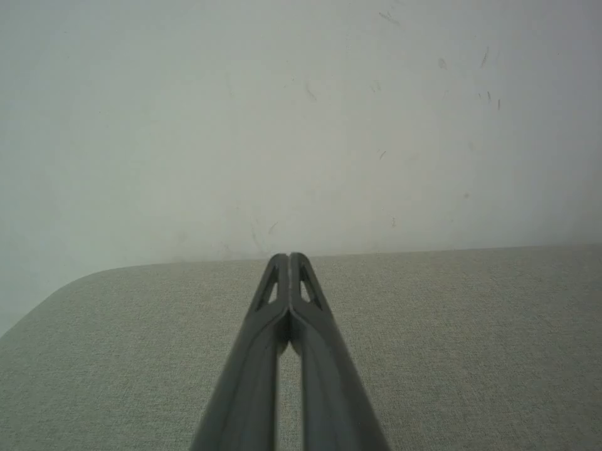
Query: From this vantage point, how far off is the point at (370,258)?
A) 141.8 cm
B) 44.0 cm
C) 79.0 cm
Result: B) 44.0 cm
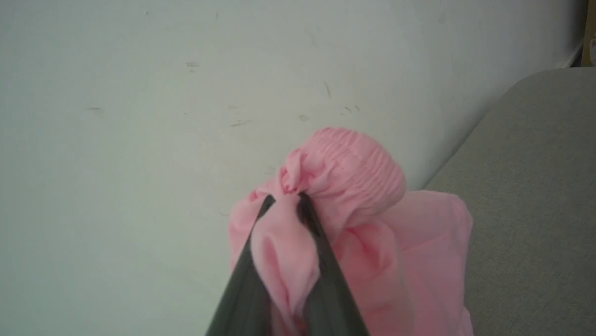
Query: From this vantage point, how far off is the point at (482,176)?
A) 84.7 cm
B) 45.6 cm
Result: B) 45.6 cm
